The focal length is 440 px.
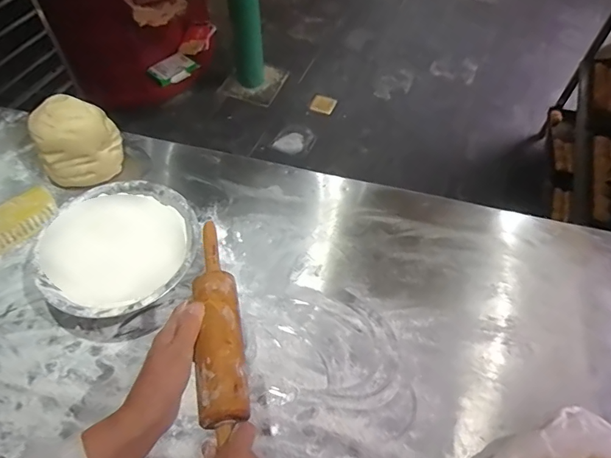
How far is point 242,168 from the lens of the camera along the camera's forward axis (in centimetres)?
100.1

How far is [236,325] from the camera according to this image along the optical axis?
490 mm

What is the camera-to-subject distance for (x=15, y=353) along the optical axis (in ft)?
2.460

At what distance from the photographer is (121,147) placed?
3.209 feet

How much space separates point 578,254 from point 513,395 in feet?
1.125

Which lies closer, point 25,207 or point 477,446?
point 477,446

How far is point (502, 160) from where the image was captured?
1966 millimetres

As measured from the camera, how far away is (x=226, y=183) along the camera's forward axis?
3.193 feet

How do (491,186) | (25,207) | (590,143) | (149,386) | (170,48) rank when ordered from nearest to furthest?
1. (149,386)
2. (25,207)
3. (590,143)
4. (491,186)
5. (170,48)

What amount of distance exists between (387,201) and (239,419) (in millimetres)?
596

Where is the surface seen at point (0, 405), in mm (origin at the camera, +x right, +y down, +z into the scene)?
(-494, 286, 706)

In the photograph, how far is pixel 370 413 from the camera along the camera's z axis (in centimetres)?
70.1

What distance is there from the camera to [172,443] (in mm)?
671

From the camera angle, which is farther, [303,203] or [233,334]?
[303,203]

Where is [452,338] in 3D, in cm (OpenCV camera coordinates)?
(26.0, 19.3, 76.9)

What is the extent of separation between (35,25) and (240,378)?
73.81 inches

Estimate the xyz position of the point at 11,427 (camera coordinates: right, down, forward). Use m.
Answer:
(-0.455, 0.307, 0.676)

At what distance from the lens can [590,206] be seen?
4.651 ft

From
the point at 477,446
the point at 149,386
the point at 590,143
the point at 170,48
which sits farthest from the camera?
the point at 170,48

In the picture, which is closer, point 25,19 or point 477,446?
point 477,446

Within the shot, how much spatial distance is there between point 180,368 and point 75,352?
0.413 metres

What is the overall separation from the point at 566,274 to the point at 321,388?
0.541m

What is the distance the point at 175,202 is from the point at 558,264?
0.774 metres
